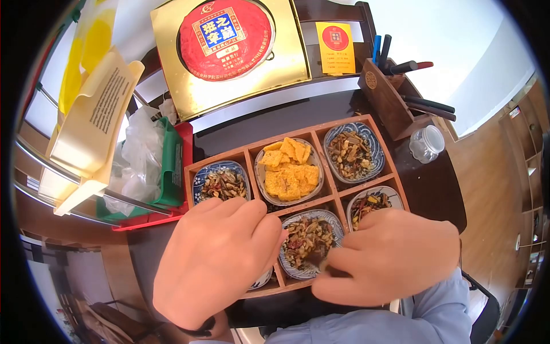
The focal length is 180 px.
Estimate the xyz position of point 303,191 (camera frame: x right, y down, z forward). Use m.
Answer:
(0.027, 0.023, 0.245)

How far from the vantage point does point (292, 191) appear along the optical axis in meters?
0.23

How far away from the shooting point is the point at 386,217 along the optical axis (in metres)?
0.10

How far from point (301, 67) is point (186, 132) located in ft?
0.91

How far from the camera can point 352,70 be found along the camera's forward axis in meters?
0.34

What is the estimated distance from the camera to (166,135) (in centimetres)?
24.7

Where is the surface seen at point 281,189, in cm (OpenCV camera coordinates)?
(-0.5, 1.9, 22.8)

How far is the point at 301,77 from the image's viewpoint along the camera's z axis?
0.31 metres

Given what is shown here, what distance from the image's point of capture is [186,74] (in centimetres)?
26.6

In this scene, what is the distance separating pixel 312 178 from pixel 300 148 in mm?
46

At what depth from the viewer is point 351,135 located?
27.4 centimetres

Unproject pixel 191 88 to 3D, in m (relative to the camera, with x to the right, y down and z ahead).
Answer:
(-0.185, -0.172, 0.286)

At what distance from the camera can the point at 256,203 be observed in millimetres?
126

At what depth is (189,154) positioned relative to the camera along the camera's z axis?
1.033ft
